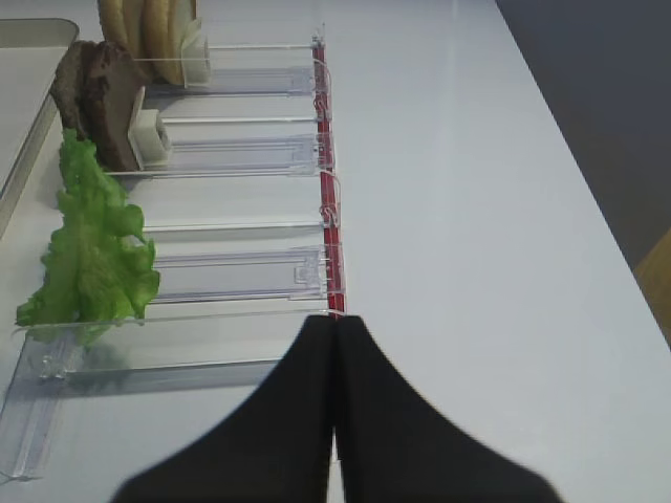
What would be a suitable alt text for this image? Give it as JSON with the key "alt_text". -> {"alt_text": "A clear plastic rack holding green, brown and tan food-like pieces on a pale surface, with a dark gripper in the foreground"}
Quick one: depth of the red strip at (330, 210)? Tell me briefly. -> It's 0.370 meters away.
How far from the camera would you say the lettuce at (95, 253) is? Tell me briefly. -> I'd say 0.267 meters.
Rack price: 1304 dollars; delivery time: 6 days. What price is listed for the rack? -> 1304 dollars
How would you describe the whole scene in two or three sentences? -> A clear, slotted rack stands on a pale surface, with a green leafy piece, dark brown pieces and tan pieces at its left side. Most of the rack's slots are empty, and a red strip runs along its right side. A dark gripper reaches in from the bottom of the view.
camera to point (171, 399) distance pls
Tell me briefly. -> Estimated at 0.293 meters.
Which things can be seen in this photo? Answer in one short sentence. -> A clear rack holding a green leafy piece, dark brown pieces and tan pieces sits on a pale surface, with a dark gripper at the bottom.
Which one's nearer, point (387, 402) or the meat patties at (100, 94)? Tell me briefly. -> Looks like point (387, 402).
